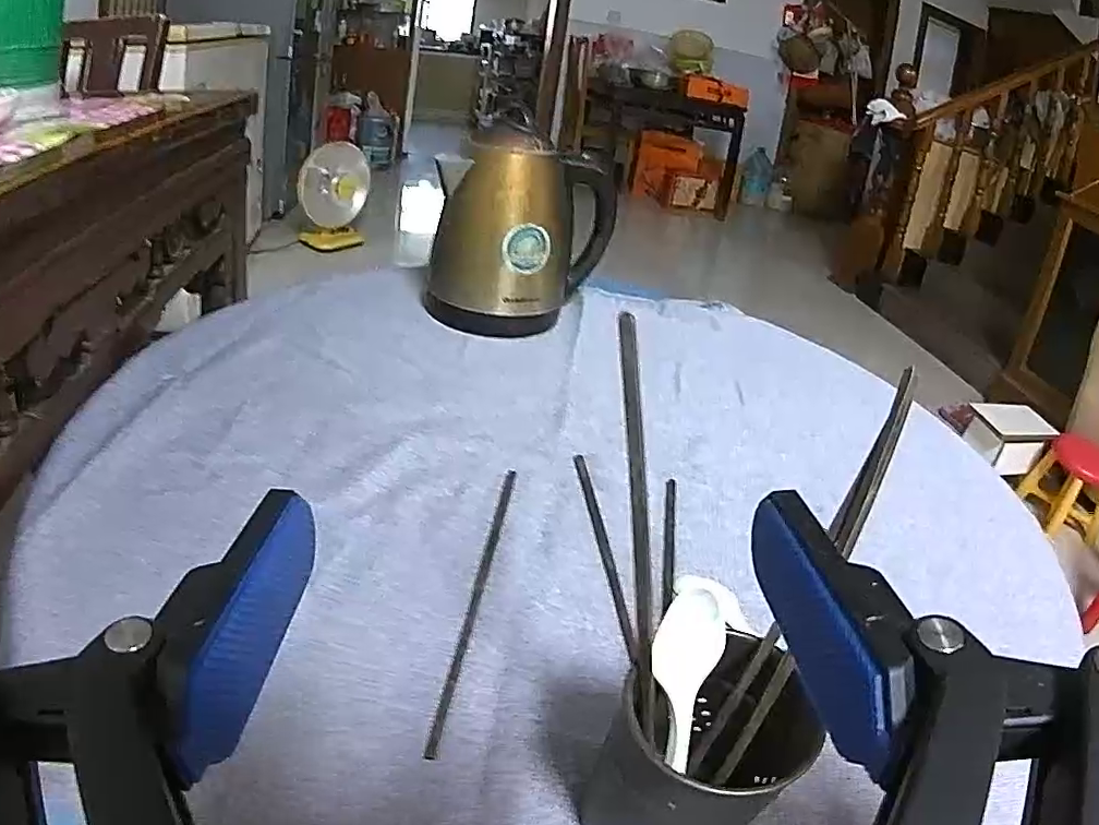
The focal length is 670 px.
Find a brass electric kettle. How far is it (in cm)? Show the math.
Location: (502, 274)
Endpoints: (483, 334), (555, 149)
Size in the image = √((555 - 483)² + (334 - 149)²) = 199 px
True size ≈ 20.8 cm
Depth = focal length · true size / size in the image = 670 · 20.8 / 199 = 70.0 cm
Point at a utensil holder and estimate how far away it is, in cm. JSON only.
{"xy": [652, 821], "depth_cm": 19.3}
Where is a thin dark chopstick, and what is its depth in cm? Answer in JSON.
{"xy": [507, 490], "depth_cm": 47.1}
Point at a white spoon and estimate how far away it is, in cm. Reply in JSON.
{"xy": [689, 643], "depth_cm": 22.7}
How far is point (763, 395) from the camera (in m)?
0.66
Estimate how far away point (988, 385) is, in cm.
213.7
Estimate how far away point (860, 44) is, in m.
4.54
